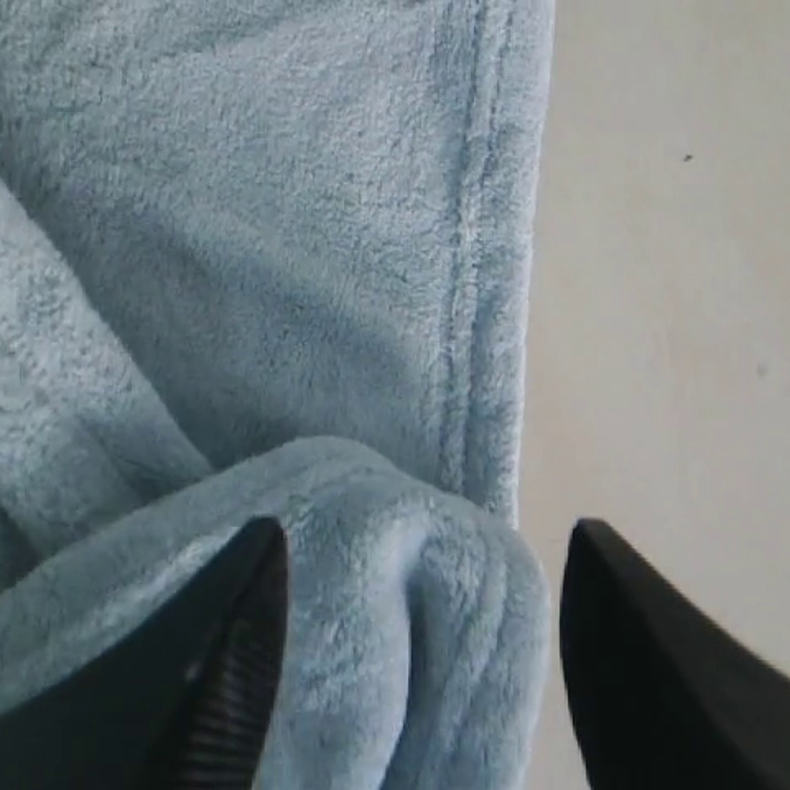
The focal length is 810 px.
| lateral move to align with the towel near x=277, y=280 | Left by 0.043 m |
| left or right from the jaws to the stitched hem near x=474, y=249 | Right |
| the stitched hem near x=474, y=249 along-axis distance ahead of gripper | 0.142 m |
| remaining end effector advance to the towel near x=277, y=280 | 0.121 m |
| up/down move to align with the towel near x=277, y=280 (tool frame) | Up by 0.014 m |
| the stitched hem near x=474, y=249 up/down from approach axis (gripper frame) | Up by 0.018 m |
